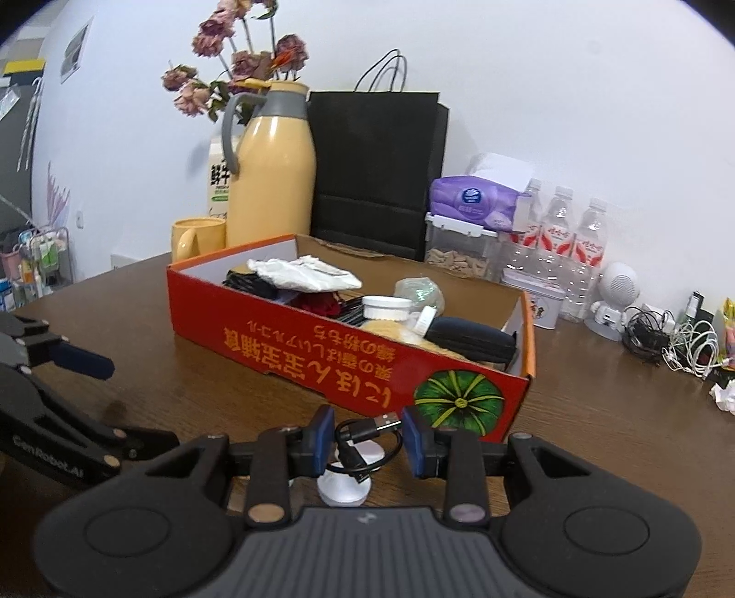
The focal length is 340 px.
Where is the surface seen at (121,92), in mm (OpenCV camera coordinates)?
(-962, -931, 809)

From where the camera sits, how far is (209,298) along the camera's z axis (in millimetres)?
272

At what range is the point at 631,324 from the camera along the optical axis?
0.502 m

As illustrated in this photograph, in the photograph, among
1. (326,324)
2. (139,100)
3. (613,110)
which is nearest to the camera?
(326,324)

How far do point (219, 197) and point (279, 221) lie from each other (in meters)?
0.203

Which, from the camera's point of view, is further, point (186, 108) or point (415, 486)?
point (186, 108)

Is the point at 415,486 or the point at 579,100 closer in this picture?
the point at 415,486

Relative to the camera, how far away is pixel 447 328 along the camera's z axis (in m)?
0.261

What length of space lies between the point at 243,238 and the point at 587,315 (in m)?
0.615

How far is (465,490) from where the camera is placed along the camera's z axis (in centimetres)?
6.4

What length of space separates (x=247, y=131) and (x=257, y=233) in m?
0.168

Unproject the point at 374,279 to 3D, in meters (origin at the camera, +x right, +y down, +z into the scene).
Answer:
(0.008, -0.070, 0.458)

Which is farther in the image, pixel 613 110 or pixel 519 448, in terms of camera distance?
pixel 613 110

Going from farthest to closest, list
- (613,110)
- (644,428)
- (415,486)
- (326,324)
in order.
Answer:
(613,110) → (644,428) → (326,324) → (415,486)

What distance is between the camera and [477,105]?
51.1 centimetres

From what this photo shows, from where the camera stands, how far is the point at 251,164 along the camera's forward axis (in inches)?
17.21

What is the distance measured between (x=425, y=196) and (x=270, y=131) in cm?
26.1

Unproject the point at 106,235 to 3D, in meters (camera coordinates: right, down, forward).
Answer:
(-1.096, -0.403, 1.077)

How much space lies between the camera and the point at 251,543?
1.83 inches

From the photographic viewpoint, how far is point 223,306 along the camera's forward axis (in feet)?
0.880

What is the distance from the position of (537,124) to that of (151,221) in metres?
1.124

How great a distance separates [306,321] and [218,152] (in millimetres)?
513

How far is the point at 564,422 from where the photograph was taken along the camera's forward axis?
0.894ft
